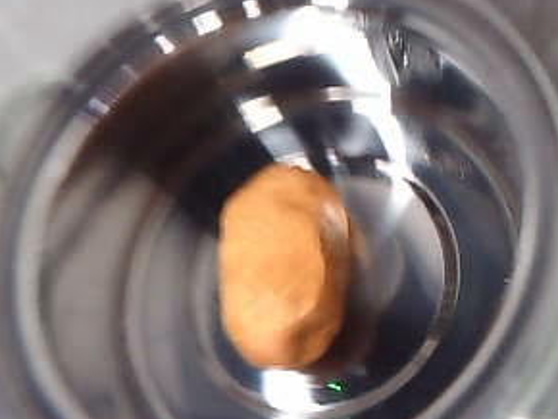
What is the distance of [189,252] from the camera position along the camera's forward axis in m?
0.43

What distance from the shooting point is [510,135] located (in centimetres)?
32.4

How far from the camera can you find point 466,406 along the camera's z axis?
281 mm

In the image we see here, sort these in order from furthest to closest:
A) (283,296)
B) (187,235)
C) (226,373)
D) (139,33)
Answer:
(187,235) > (226,373) > (139,33) > (283,296)

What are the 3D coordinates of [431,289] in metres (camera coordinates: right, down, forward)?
(0.073, 0.038, 0.413)

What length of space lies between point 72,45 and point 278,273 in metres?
0.31

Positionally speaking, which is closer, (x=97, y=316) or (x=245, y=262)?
(x=245, y=262)

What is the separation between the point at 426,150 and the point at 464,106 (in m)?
0.05

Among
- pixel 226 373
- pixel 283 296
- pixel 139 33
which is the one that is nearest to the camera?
pixel 283 296

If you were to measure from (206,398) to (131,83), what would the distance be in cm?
14.6

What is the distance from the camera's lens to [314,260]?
0.34 meters

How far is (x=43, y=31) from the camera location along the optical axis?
0.60 meters

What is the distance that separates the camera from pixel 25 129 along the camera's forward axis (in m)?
0.38

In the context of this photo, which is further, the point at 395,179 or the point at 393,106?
the point at 395,179

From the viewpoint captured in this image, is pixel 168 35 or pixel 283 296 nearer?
pixel 283 296

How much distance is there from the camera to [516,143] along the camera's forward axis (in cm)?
32.0

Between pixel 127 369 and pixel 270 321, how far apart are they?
0.289ft

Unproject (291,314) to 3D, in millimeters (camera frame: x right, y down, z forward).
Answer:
(5, 41, 340)

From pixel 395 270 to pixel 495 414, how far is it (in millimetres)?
152

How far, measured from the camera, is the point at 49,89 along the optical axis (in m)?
0.38

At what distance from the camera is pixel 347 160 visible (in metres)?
0.45

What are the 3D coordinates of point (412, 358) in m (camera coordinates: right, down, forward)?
(0.060, 0.067, 0.391)

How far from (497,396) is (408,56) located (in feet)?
0.53
